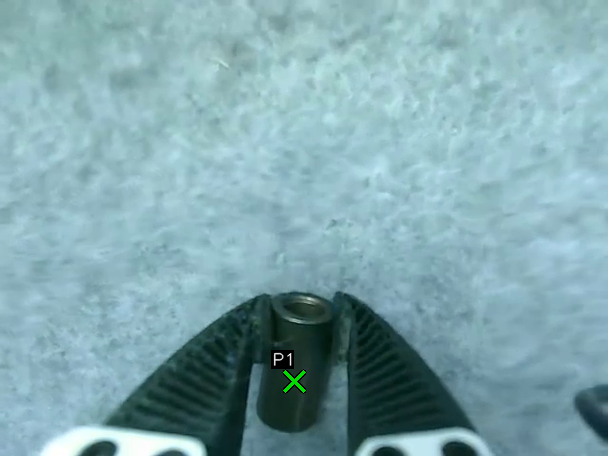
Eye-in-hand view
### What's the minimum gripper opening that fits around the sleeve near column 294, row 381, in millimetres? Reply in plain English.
Around 19 millimeters across.

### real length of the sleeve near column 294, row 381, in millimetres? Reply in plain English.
Roughly 36 millimeters at its longest.

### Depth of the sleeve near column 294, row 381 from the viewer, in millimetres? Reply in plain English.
109 millimeters.

